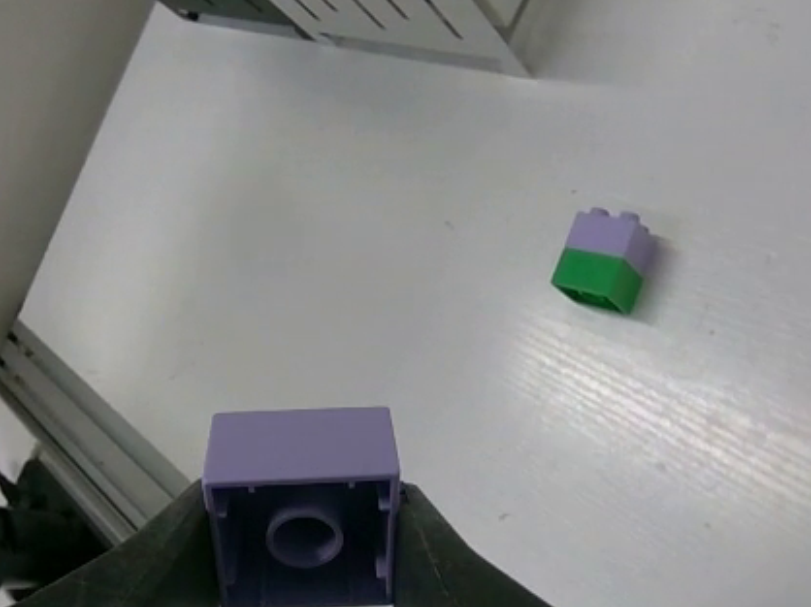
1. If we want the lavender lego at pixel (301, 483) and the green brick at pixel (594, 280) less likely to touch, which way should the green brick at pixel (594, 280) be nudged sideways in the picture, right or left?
right
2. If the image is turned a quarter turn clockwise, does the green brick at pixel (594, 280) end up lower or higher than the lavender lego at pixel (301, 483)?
lower
